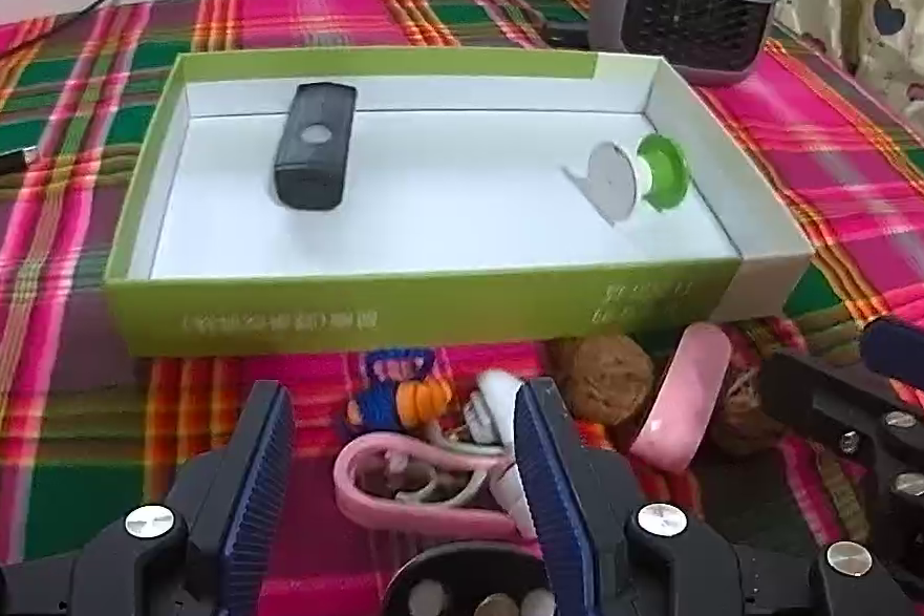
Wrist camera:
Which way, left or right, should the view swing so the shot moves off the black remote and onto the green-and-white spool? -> right
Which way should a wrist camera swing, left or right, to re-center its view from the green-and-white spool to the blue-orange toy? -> left
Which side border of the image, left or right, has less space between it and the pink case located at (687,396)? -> right
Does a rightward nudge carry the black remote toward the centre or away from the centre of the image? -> toward the centre
